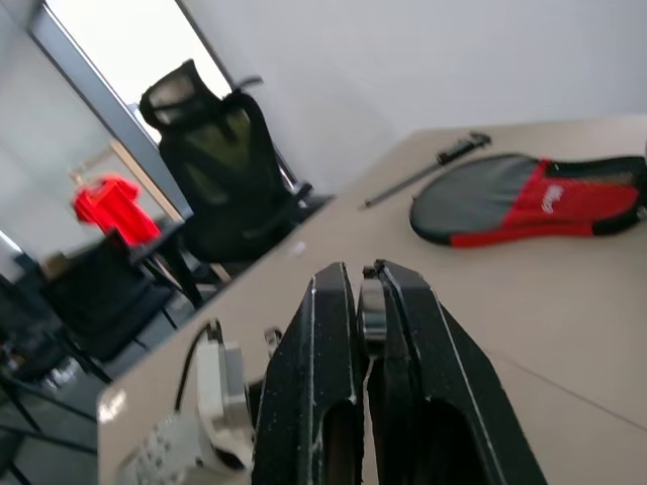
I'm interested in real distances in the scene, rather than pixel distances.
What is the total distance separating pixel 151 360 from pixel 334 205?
0.424 metres

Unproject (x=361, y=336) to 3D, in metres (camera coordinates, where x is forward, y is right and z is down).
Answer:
(0.067, 0.007, 0.016)

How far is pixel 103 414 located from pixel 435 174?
2.073 feet

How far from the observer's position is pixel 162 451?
0.899 ft

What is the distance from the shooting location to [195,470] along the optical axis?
257mm

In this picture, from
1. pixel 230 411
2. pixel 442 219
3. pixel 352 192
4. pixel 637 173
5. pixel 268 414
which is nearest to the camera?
pixel 268 414

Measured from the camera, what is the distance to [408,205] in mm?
621

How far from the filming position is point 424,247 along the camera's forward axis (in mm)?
511

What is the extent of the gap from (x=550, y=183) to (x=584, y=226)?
0.082m

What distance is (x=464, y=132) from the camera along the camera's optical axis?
2.388ft

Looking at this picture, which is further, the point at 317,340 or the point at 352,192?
the point at 352,192

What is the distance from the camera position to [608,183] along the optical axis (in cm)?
39.9

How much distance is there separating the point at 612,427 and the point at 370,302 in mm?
275

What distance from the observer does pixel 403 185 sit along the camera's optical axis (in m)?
0.684

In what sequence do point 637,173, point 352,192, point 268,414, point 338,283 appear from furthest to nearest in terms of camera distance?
1. point 352,192
2. point 637,173
3. point 338,283
4. point 268,414

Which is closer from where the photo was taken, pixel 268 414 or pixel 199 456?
pixel 268 414

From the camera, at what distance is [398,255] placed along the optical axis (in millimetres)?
525

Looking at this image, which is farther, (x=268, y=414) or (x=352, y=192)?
(x=352, y=192)

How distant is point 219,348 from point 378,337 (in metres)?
0.221

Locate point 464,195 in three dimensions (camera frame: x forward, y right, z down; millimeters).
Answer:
(522, 193, -61)

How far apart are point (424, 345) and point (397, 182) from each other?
668 millimetres

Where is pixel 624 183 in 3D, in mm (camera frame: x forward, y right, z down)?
(388, 303, -58)

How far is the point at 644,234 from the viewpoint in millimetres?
356
